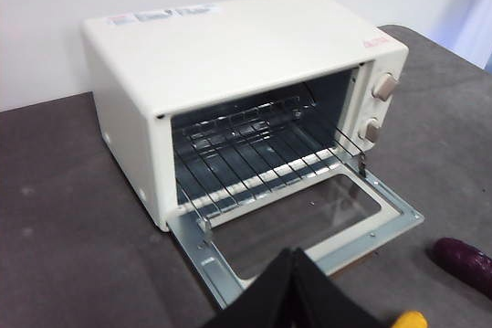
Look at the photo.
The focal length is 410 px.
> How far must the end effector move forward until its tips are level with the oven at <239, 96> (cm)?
Around 33.0 cm
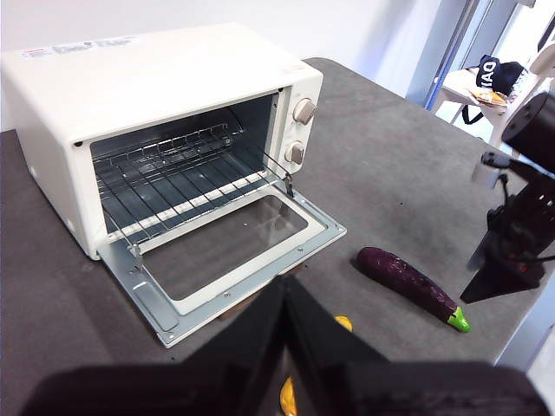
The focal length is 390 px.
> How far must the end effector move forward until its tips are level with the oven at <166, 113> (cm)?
Around 33.1 cm
